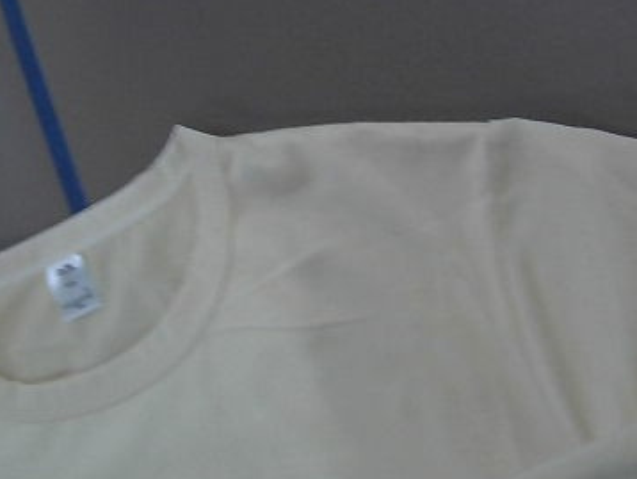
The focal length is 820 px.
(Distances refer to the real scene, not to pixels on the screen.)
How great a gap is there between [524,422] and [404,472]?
0.166 ft

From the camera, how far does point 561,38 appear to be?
0.974ft

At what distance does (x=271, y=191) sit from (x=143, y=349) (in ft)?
0.306

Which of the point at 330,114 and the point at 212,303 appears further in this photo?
the point at 212,303

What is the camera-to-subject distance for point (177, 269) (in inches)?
14.15

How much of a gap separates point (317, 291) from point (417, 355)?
47 mm

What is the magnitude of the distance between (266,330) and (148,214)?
74 mm

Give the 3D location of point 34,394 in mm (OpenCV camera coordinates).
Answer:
(-131, 71, 390)

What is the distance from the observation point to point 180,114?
356 millimetres

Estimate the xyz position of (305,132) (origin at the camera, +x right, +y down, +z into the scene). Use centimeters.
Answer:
(-0.5, -4.3, 32.9)

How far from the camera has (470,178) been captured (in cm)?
31.1

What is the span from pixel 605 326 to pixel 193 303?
16.8 cm

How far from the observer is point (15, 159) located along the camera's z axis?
15.26 inches

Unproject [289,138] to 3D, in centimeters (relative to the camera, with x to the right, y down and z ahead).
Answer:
(-1.2, -4.1, 33.1)

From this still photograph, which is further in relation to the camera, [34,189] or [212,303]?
[34,189]

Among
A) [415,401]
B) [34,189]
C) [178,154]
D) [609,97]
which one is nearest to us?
[609,97]

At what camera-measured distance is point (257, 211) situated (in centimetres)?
34.2

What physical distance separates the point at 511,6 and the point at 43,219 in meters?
0.230

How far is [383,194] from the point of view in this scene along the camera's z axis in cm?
32.1

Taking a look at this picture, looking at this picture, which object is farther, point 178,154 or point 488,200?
point 178,154

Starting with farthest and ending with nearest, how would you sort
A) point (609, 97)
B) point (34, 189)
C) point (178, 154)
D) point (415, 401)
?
point (34, 189) > point (178, 154) > point (415, 401) > point (609, 97)

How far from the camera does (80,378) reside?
0.380 meters

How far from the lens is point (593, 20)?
0.293 m
